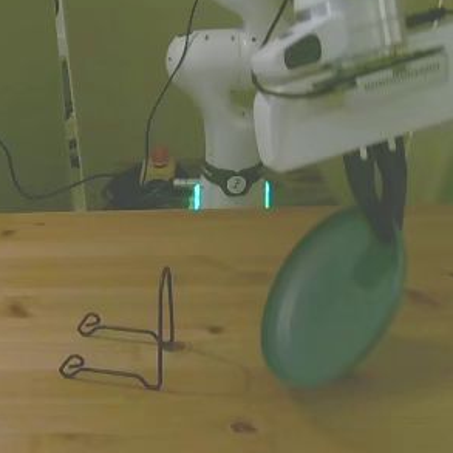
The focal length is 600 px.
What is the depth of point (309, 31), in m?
0.486
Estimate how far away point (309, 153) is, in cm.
52.2
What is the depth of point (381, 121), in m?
0.521
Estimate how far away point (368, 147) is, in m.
0.534
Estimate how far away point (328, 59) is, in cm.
48.4
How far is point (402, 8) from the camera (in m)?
0.484
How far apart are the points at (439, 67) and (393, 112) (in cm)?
5.4
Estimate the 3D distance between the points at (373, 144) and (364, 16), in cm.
11.4
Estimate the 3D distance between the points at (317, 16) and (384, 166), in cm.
14.7
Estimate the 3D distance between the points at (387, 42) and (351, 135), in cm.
7.9
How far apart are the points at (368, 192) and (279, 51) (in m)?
0.154
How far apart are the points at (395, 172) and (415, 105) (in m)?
0.060
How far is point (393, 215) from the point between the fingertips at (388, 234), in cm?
2.4
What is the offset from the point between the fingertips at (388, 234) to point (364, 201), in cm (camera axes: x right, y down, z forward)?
-2.7, -3.0, -1.0
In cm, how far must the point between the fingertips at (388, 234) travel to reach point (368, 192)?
5.4
